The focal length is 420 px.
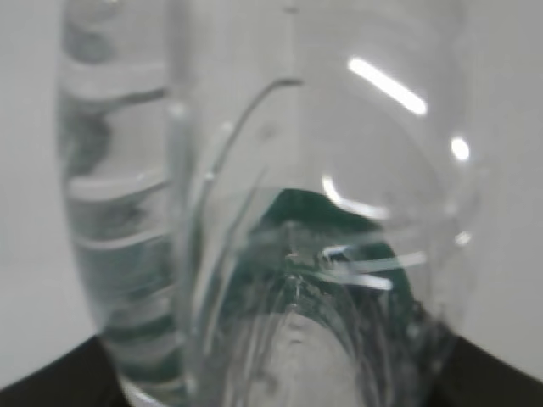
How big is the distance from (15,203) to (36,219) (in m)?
0.021

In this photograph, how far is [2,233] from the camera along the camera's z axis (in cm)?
34.4

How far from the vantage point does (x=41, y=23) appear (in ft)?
1.129

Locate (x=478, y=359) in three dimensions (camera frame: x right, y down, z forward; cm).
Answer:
(3.5, 2.9, 7.2)

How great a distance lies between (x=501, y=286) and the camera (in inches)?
12.34

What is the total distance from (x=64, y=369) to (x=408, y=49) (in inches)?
13.50

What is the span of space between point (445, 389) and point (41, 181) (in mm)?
366

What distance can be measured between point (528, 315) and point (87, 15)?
0.412 meters

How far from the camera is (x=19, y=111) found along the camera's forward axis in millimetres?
347

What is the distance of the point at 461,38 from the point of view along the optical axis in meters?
0.343

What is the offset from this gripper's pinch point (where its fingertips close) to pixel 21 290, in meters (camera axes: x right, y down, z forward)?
(-0.211, 0.061, 0.232)

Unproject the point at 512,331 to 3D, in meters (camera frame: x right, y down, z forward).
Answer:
(0.175, 0.105, 0.308)

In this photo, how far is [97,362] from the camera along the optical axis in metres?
0.071

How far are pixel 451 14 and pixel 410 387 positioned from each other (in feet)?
1.132

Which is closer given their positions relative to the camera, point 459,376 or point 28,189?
point 459,376

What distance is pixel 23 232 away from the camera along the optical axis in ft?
1.154

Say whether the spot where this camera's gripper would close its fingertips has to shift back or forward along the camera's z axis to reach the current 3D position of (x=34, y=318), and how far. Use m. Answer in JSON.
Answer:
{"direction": "forward", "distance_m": 0.234}

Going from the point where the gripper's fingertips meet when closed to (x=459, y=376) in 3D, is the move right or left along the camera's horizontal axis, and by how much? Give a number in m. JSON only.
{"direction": "right", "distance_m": 0.030}

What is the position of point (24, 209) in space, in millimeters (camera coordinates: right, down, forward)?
(-209, 19, 352)

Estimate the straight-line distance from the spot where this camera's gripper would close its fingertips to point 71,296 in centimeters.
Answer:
29.9

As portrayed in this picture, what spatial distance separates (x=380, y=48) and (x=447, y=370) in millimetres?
319

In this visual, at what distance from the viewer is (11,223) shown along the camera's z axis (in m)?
0.348

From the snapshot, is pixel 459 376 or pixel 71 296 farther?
pixel 71 296

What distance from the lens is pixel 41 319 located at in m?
0.356
